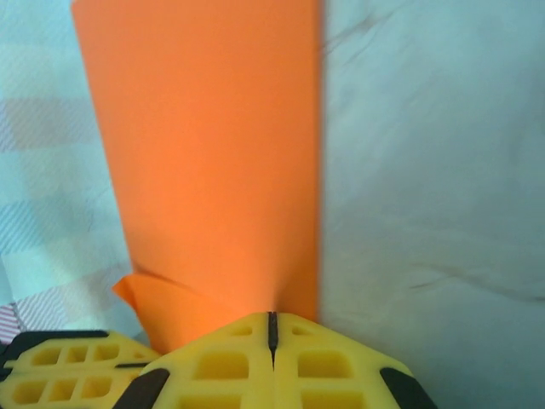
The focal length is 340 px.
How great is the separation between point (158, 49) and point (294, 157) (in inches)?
2.30

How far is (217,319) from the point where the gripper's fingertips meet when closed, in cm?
3.1

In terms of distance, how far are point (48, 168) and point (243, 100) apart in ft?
0.633

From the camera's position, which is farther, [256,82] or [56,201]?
[56,201]

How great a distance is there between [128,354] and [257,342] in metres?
0.110

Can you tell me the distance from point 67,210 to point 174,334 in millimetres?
122

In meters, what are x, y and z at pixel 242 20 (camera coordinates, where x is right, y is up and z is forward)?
(-0.006, 0.042, 0.076)

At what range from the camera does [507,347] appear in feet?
0.183

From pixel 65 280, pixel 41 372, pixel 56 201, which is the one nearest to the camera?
pixel 41 372

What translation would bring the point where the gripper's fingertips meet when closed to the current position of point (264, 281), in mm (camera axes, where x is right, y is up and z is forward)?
(-3, 14, 1)

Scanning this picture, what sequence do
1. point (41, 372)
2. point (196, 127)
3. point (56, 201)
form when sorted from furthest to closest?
point (56, 201) → point (41, 372) → point (196, 127)

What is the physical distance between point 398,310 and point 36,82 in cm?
22.2

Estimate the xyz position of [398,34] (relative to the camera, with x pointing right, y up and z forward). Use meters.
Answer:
(0.022, 0.028, 0.055)

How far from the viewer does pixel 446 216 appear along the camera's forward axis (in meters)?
0.057

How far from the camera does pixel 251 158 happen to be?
0.279ft

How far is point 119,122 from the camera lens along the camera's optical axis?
0.427 ft

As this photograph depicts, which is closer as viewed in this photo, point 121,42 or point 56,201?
point 121,42

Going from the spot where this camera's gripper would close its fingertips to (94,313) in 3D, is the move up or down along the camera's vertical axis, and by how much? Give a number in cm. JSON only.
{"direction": "down", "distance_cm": 3.9}

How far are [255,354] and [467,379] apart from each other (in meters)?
0.040

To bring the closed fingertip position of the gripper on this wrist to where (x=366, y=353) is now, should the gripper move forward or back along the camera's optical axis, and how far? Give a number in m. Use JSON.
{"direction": "back", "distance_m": 0.025}

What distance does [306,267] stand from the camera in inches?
3.23

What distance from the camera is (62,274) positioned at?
0.264 meters

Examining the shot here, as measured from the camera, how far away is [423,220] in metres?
0.060

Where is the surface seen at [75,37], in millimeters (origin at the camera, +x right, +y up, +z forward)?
(-82, 71, 140)

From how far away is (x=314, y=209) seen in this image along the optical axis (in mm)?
76

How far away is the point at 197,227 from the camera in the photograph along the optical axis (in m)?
0.110

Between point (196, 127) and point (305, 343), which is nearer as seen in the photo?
point (305, 343)
